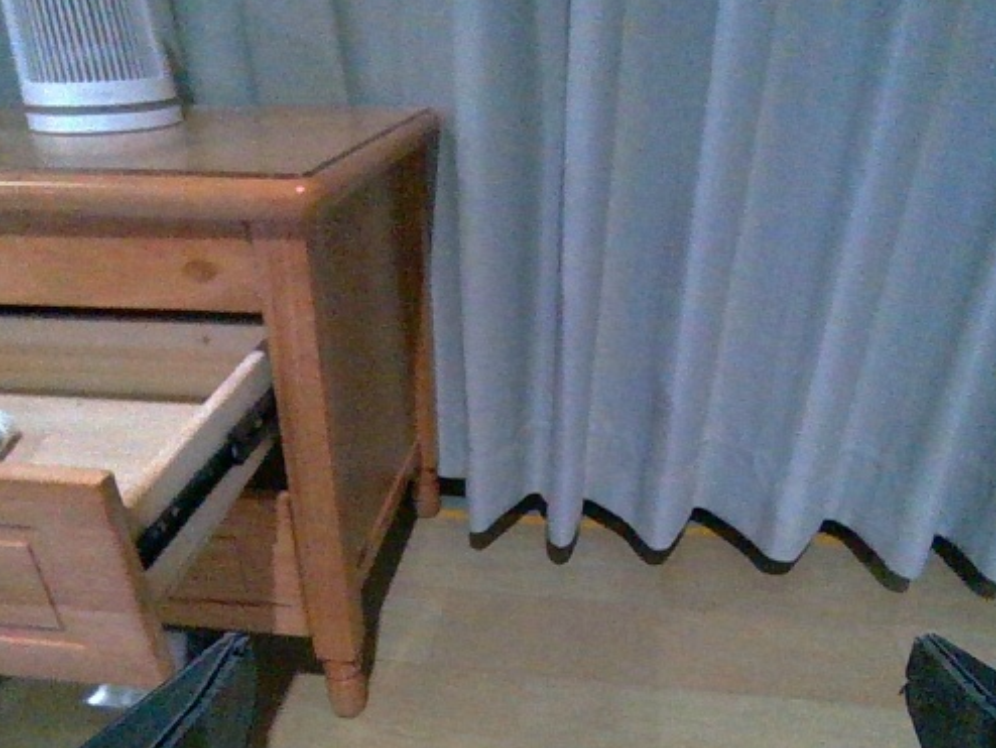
Is the drawer at [29, 565] leftward or rightward of the gripper?
left
remaining end effector advance to the drawer at [29, 565] in m? Just the number.
0.253
